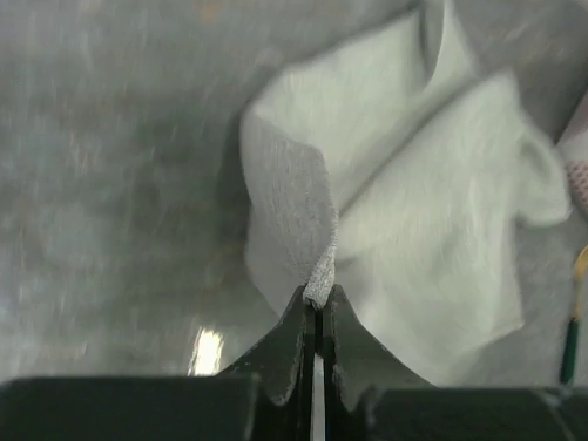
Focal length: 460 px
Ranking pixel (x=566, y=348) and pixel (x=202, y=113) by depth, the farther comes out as pixel (x=566, y=348).
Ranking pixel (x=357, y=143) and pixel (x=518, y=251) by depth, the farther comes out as pixel (x=518, y=251).
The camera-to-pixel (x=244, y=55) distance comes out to 360 mm.
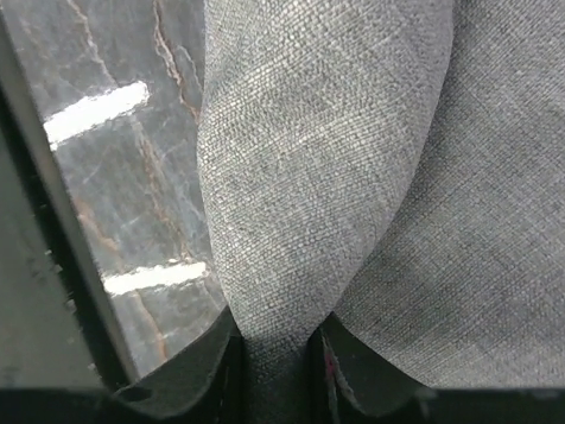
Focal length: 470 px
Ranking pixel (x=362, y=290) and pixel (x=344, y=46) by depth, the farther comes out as pixel (x=362, y=290).
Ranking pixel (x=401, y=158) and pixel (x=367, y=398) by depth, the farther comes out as pixel (x=401, y=158).
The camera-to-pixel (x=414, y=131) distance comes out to 109 mm.
